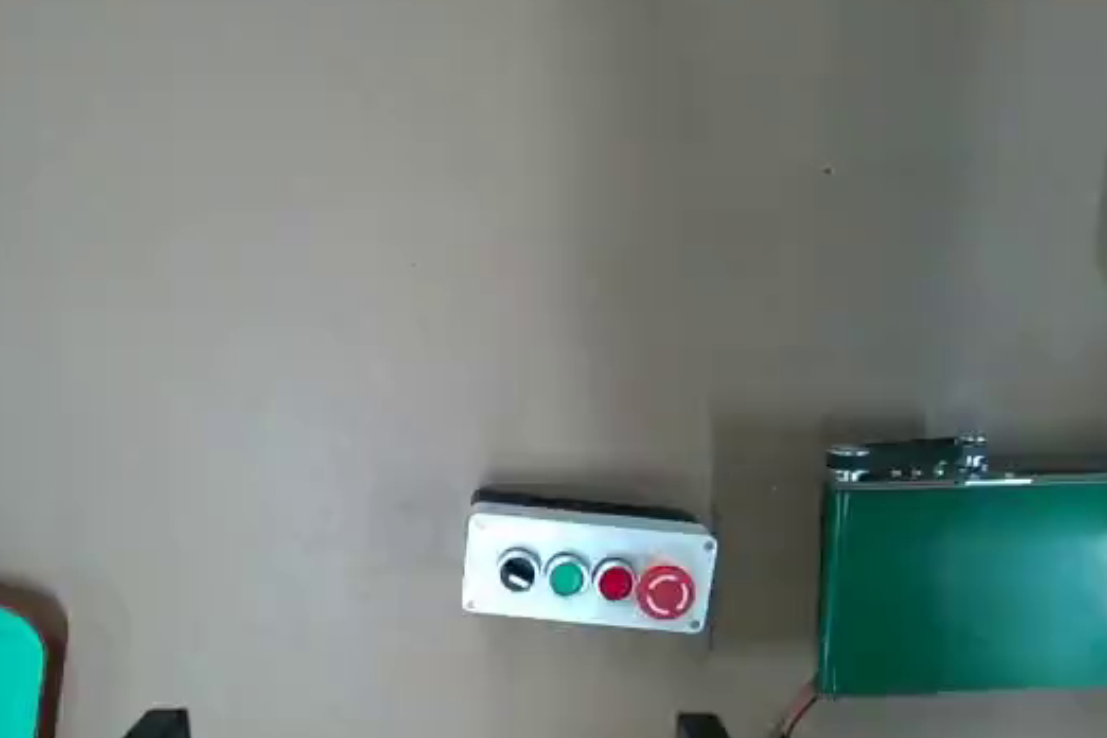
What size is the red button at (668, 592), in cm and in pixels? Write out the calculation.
Physical size ≈ 3.7 cm
Opposite edges: (639, 585), (692, 599)
Size in pixels = √((692 - 639)² + (599 - 585)²) = 55 px
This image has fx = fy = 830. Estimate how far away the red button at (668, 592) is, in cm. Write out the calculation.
Distance = focal length · physical size / size in pixels = 830 · 3.7 / 55 = 55.8 cm
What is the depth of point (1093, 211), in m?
0.580
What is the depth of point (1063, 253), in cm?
58.6
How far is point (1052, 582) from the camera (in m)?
0.568
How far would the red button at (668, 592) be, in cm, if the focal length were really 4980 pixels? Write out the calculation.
Distance = focal length · physical size / size in pixels = 4980 · 3.7 / 55 = 335.0 cm
